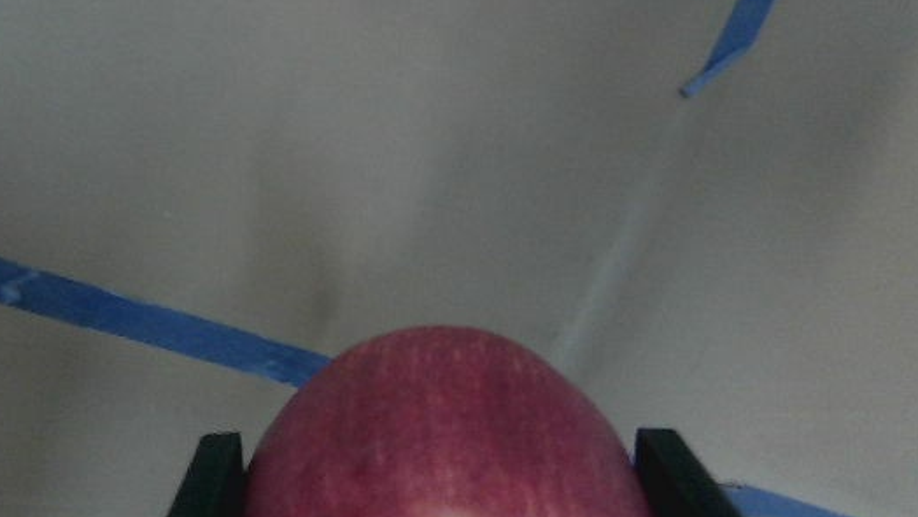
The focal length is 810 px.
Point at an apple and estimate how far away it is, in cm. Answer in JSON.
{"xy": [435, 461], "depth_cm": 12.1}
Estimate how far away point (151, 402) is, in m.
0.192
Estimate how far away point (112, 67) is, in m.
0.175
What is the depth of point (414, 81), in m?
0.190
